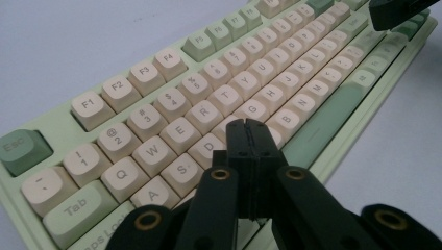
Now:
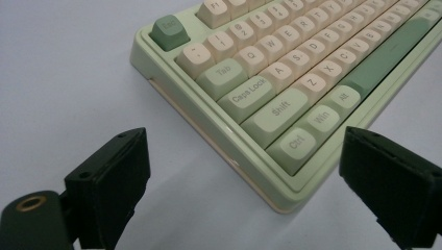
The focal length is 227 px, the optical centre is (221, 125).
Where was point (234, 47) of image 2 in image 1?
[100, 164]
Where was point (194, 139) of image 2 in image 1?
out of view
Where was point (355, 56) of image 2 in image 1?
hidden
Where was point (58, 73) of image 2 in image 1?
out of view
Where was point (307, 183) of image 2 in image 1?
out of view
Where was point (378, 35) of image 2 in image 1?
[297, 119]
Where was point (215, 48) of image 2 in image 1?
[71, 172]
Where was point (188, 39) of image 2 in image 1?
[49, 152]
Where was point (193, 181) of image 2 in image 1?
out of view
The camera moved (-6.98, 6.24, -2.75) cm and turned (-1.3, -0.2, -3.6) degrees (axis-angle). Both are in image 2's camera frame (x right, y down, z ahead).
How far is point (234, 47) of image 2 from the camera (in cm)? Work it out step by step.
Same point in image 1: (100, 164)
Lens distortion: small
Without the rotation = (100, 164) rotated by (1.3, 0.2, 3.6) degrees = (99, 151)
Parallax in x = 99 − 234 = -135 px
Pixels from centre = 99 − 221 = -122 px
Depth = (focal length × move right − pixels from centre × move ahead) / parallax = (227 × (-6.98) − (-122) × (-2.75)) / (-135) = (-1584.46 − 335.5) / (-135) = -1919.96 / (-135) = 14.2 cm
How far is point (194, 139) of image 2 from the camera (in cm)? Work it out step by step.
Same point in image 1: out of view, so can't triangulate
Depth ≈ 14.1 cm
